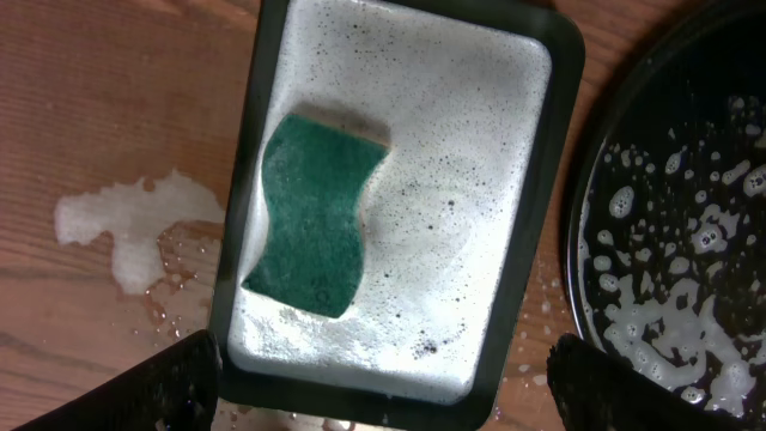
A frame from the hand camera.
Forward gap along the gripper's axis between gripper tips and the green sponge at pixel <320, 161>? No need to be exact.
about 15 centimetres
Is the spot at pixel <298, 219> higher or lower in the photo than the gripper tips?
higher
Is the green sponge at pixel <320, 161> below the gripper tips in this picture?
no
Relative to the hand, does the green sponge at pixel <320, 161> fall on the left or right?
left
